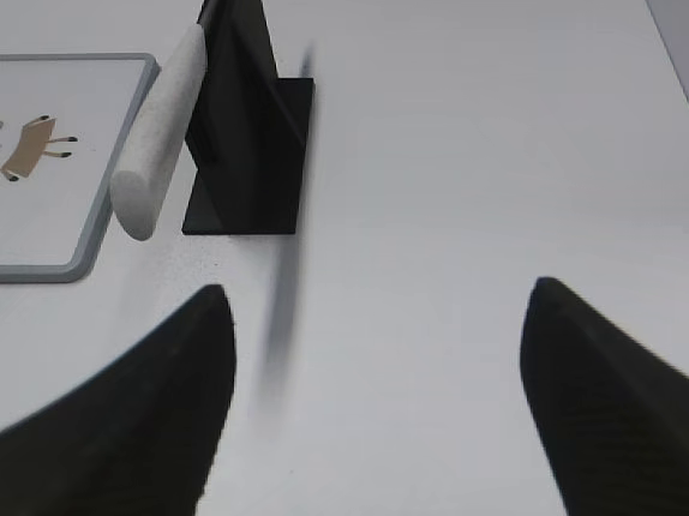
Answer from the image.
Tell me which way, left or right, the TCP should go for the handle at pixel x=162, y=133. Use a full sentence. To center on the handle at pixel x=162, y=133, the arm must translate left.
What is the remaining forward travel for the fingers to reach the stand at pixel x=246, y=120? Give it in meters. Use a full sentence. Projected onto the approach axis, the distance from the fingertips to the stand at pixel x=246, y=120 comes to 0.279 meters.
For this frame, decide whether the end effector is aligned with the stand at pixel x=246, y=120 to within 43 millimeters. nope
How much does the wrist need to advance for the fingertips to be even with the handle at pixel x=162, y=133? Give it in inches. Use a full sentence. Looking down the gripper's axis, the fingertips are behind the handle at pixel x=162, y=133 by 6.1 inches.
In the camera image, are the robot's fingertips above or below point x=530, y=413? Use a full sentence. The robot's fingertips appear above point x=530, y=413 in the camera image.
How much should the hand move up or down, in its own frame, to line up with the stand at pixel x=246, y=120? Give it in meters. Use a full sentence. For the arm to point straight at the stand at pixel x=246, y=120, its up/down shift in the tool frame is 0.036 meters down.
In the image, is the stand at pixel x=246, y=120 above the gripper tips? Yep.
